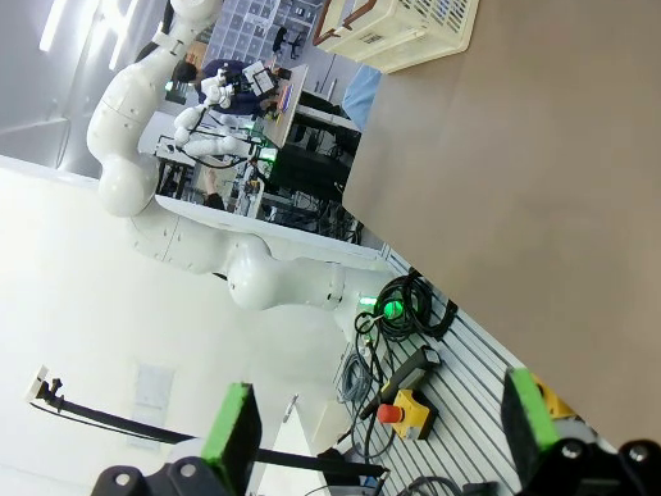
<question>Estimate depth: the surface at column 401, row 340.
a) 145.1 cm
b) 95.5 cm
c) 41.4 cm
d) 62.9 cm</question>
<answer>b</answer>
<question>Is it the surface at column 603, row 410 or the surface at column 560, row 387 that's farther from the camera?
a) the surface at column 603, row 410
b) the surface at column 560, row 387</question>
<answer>b</answer>
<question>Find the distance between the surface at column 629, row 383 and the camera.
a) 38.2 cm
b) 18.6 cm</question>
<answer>a</answer>
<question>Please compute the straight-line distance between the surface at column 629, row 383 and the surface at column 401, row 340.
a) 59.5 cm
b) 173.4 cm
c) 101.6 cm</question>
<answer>a</answer>
